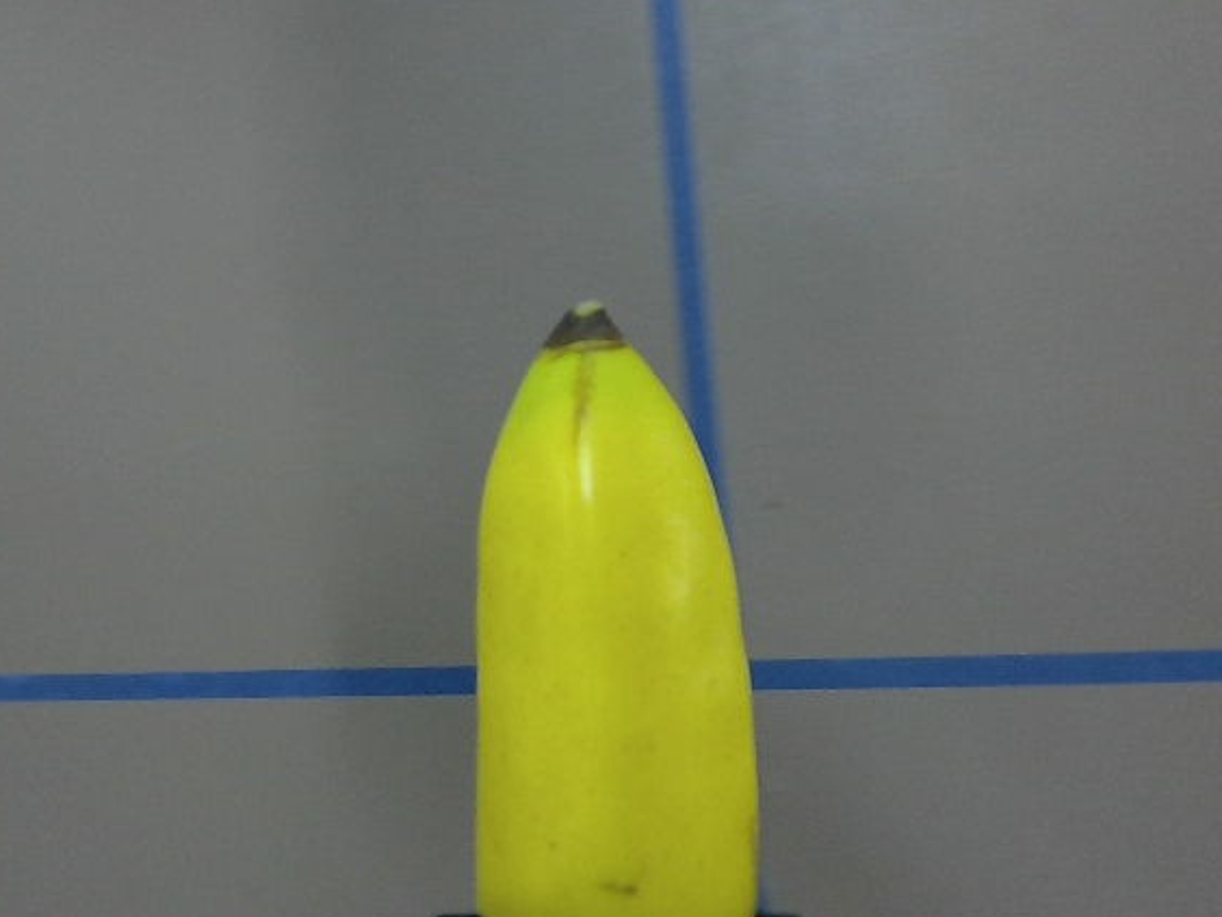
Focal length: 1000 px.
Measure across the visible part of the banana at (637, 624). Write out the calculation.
Actual span: about 3.8 cm
Endpoints: (477, 624), (739, 624)
Span in the image = 739 - 477 = 262 px
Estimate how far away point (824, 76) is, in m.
0.35
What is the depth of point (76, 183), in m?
0.38
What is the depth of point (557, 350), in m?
0.15
